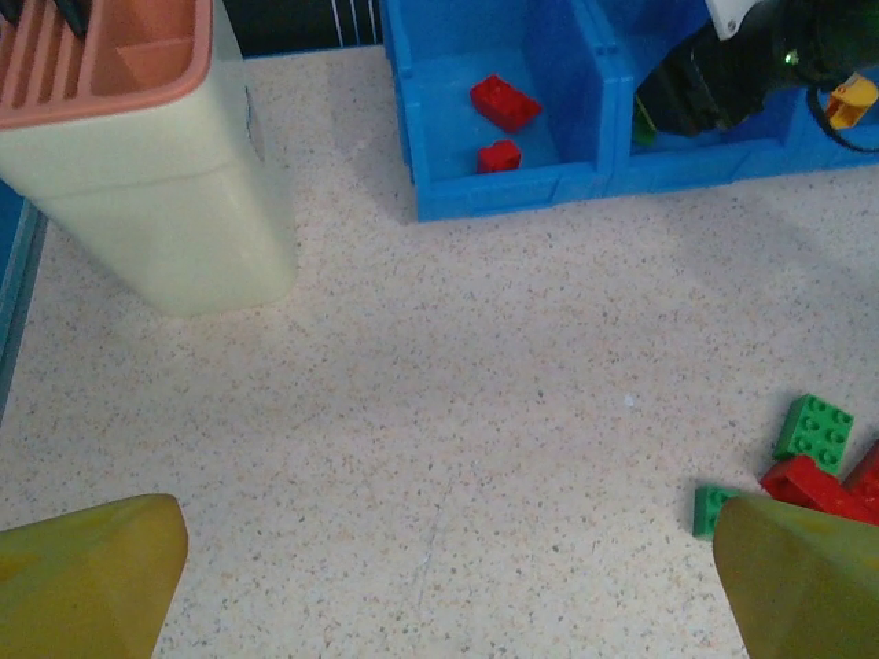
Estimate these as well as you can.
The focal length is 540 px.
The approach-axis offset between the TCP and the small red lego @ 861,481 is eight inches.
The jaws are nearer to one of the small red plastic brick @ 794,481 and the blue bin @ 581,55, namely the small red plastic brick.
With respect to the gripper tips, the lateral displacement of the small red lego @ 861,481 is ten inches right.
